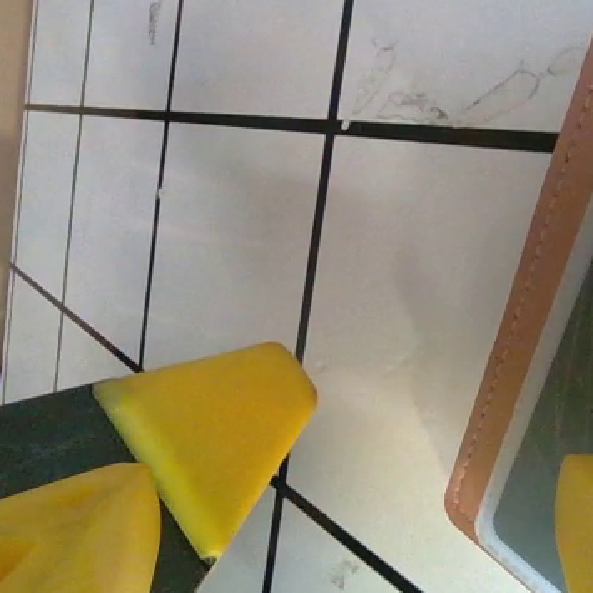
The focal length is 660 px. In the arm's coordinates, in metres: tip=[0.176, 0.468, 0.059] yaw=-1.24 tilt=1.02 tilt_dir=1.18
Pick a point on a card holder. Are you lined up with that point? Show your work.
Card holder: at (527, 314)
Going straight down, the gripper lands at: (532, 458)
Error right in the image ≈ 0.001 m
Error up in the image ≈ 0.026 m
Image right, in the arm's axes = (cos(yaw), sin(yaw)) = (cos(-1.24), sin(-1.24)) = (0.325, -0.946)
Image up, in the arm's axes = (-sin(yaw), cos(yaw)) = (0.946, 0.325)
Move = error right × image right + error up × image up = 0.001 × (0.325, -0.946) + 0.026 × (0.946, 0.325) = (0.025, 0.008) m
Goal = tip + move = (0.176, 0.468) + (0.025, 0.008) = (0.201, 0.476) m
Distance to move = √(0.025² + 0.008²) = 0.026 m
Lined up (within 0.02 m)? 0.026 ≥ 0.02, so no
